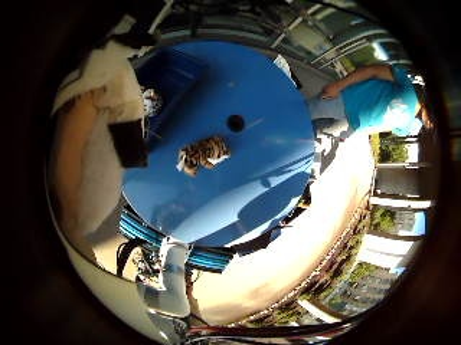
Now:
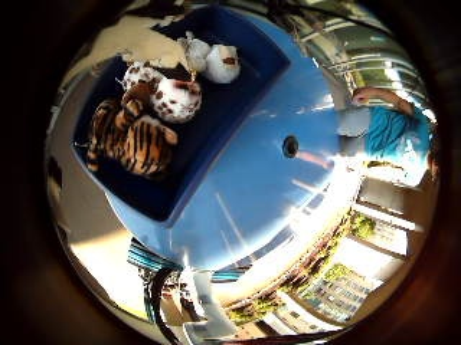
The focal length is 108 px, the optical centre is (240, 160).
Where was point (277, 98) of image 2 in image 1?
[217, 92]
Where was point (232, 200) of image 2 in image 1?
hidden
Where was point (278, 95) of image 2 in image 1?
[219, 89]
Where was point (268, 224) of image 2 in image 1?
[229, 195]
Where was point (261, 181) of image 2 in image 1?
hidden
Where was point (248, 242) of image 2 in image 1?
[211, 212]
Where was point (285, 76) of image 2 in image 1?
[226, 75]
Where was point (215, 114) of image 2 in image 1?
[171, 109]
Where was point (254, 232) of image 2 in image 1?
[214, 200]
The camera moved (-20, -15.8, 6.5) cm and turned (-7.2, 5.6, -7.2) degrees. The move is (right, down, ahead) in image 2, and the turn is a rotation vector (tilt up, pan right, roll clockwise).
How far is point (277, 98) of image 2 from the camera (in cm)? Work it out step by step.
Same point in image 1: (217, 92)
Lens distortion: too large to triangulate
Estimated depth ≈ 28.4 cm
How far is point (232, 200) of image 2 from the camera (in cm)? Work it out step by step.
Same point in image 1: hidden, so can't triangulate
Estimated depth ≈ 27.2 cm
